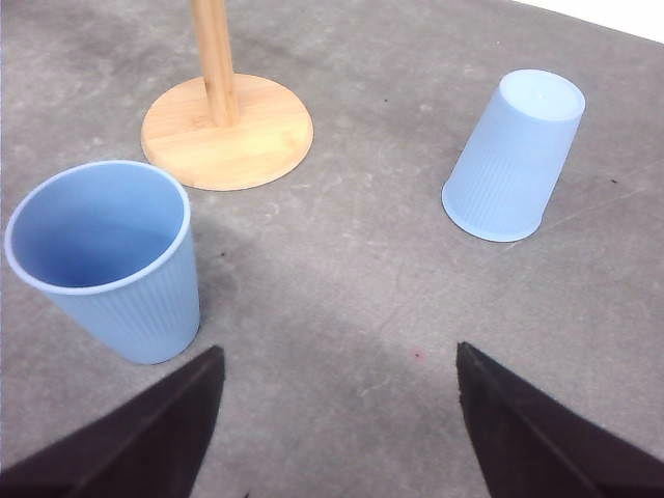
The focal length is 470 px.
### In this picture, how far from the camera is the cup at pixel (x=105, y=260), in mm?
286 mm

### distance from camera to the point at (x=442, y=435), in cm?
28.1 cm

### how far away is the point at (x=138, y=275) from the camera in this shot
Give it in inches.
8.4 in

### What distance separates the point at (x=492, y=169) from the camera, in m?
0.335 m

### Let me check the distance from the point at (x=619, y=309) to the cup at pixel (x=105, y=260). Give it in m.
0.352 m

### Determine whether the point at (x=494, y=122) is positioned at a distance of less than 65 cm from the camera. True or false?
True

